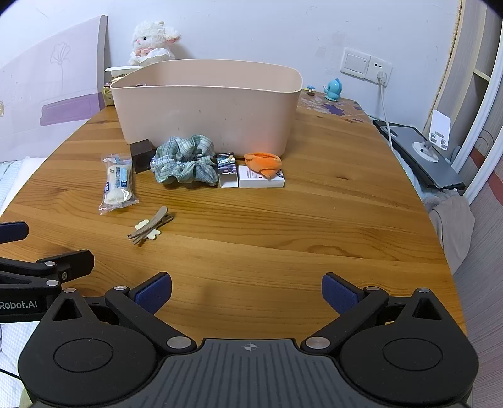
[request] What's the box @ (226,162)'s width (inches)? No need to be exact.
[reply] approx. 1 in
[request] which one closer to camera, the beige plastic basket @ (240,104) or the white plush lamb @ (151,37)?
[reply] the beige plastic basket
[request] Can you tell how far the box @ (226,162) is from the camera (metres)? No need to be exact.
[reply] approx. 0.30 m
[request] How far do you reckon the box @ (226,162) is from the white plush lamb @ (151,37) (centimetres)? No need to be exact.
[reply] approx. 52 cm
